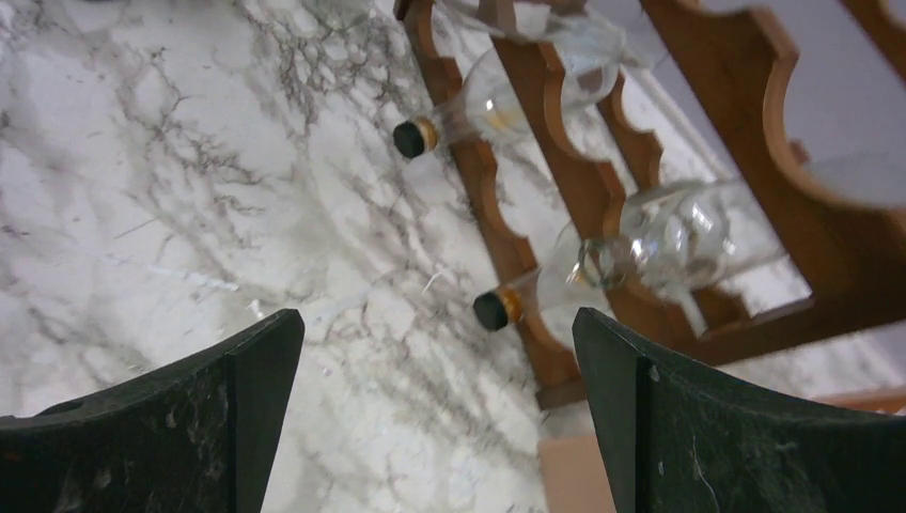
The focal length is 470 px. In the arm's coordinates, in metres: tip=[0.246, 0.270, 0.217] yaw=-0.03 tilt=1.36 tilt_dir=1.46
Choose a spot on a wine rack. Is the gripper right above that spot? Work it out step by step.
Wine rack: pixel (841, 237)
Where the gripper would land: (347, 413)
Gap right in the image: about 0.140 m
Gap up in the image: about 0.032 m
Image right, in the arm's axes = (cos(yaw), sin(yaw)) = (cos(-0.03), sin(-0.03)) = (1.000, -0.030)
Image up, in the arm's axes = (-sin(yaw), cos(yaw)) = (0.030, 1.000)
Move = gap right * image right + gap up * image up = 0.140 * (1.000, -0.030) + 0.032 * (0.030, 1.000) = (0.141, 0.028) m
Target = tip + move = (0.246, 0.270) + (0.141, 0.028) = (0.387, 0.298) m
Length of the move = sqrt(0.141^2 + 0.028^2) = 0.144 m
Lined up (within 0.02 m)? 0.144 >= 0.02, so no
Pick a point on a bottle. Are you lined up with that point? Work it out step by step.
Bottle: pixel (697, 235)
Where the gripper would land: (347, 413)
Gap right in the image: about 0.166 m
Gap up in the image: about 0.081 m
Image right, in the arm's axes = (cos(yaw), sin(yaw)) = (cos(-0.03), sin(-0.03)) = (1.000, -0.030)
Image up, in the arm's axes = (-sin(yaw), cos(yaw)) = (0.030, 1.000)
Move = gap right * image right + gap up * image up = 0.166 * (1.000, -0.030) + 0.081 * (0.030, 1.000) = (0.168, 0.076) m
Target = tip + move = (0.246, 0.270) + (0.168, 0.076) = (0.414, 0.346) m
Length of the move = sqrt(0.168^2 + 0.076^2) = 0.184 m
Lined up (within 0.02 m)? 0.184 >= 0.02, so no
